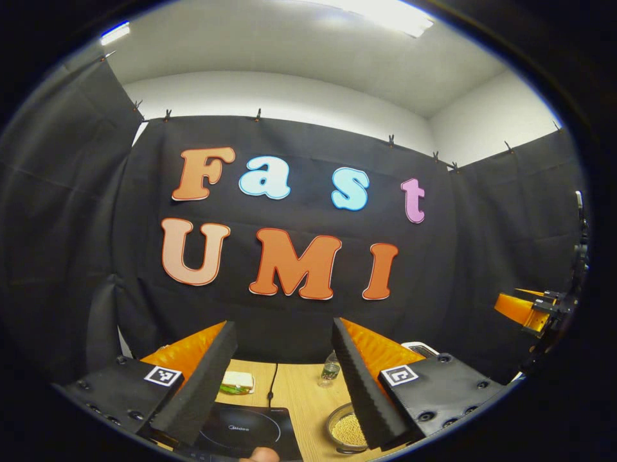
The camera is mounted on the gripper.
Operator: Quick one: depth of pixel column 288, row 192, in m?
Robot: The picture puts pixel column 288, row 192 at a depth of 0.892 m.
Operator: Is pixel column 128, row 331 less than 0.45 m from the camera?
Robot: No
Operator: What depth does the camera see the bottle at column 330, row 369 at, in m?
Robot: The bottle at column 330, row 369 sits 0.573 m from the camera.
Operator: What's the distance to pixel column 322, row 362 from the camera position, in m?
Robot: In camera coordinates, pixel column 322, row 362 has a depth of 0.816 m.
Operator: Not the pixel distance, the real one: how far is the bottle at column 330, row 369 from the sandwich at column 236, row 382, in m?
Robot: A straight line from the bottle at column 330, row 369 to the sandwich at column 236, row 382 would be 0.329 m long.
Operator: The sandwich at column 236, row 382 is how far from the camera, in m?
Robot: The scene depth at the sandwich at column 236, row 382 is 0.484 m.
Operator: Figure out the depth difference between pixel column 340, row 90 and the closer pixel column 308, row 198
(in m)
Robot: Compared with pixel column 308, row 198, pixel column 340, row 90 is farther from the lens by 0.924 m.
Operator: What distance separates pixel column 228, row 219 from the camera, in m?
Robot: From the lens, pixel column 228, row 219 is about 0.830 m away.
